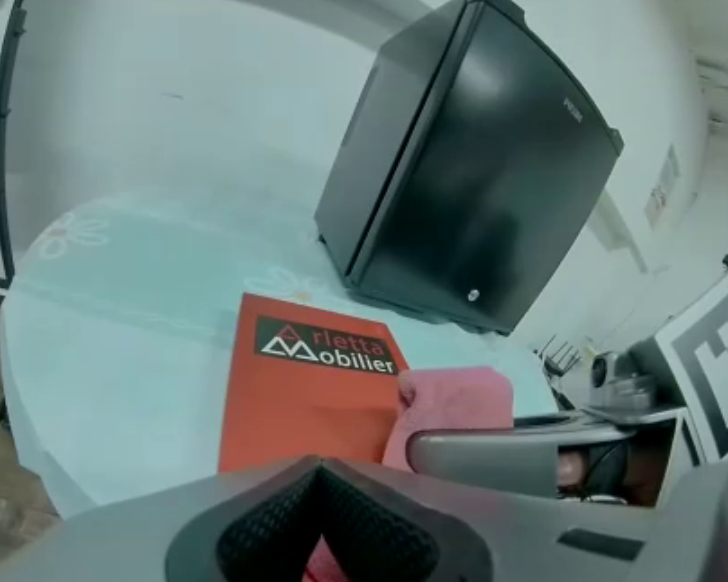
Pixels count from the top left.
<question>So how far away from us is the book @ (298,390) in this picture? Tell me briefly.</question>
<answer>The camera is separated from the book @ (298,390) by 181 mm.</answer>
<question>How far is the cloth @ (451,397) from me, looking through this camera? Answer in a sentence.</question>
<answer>The picture puts the cloth @ (451,397) at a depth of 137 mm.</answer>
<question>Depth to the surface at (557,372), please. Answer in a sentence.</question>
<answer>Along the camera's viewing axis, the surface at (557,372) is 1864 mm out.</answer>
